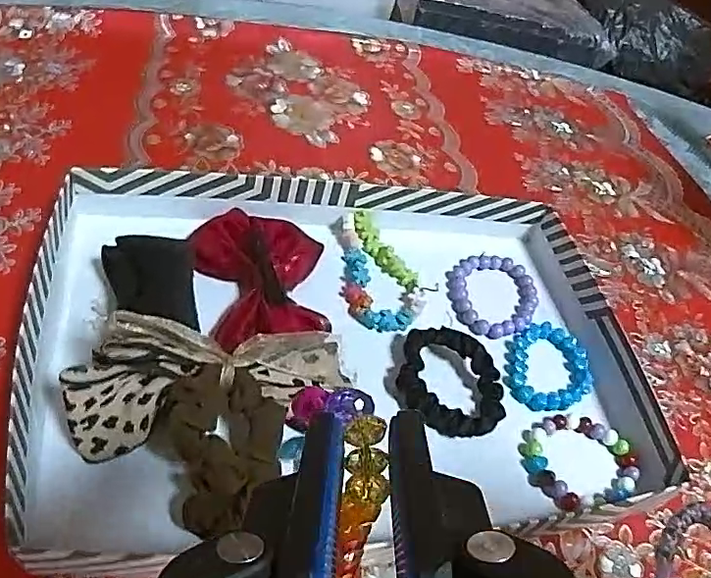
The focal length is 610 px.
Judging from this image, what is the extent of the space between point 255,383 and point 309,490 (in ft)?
0.578

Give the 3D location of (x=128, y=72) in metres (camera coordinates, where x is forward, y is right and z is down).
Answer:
(0.481, -0.200, -0.189)

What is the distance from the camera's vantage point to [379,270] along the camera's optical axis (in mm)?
382

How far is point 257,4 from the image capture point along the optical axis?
2.055 ft

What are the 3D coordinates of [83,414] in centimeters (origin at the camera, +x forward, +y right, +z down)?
(24.0, -11.8, 5.5)

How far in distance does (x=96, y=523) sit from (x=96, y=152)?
0.884 ft

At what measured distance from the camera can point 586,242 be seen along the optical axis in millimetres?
470

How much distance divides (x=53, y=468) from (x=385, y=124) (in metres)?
0.389

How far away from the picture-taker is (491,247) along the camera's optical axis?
426mm

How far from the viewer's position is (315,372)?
0.287 metres

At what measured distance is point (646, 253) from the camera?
1.581 feet

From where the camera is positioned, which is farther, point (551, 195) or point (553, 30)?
point (553, 30)

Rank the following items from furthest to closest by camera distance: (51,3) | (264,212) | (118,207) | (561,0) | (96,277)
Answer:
(561,0) > (51,3) > (264,212) > (118,207) > (96,277)

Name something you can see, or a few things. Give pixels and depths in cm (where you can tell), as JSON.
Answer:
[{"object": "colourful bead bracelet", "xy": [362, 475]}, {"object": "striped-rim white tray", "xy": [594, 302], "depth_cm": 37.1}, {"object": "black scrunchie", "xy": [452, 382], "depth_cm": 33.7}]

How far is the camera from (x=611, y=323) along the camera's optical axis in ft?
1.167

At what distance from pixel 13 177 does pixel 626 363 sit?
0.418 m

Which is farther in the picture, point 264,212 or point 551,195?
point 551,195

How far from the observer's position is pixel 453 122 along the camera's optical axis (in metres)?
0.549
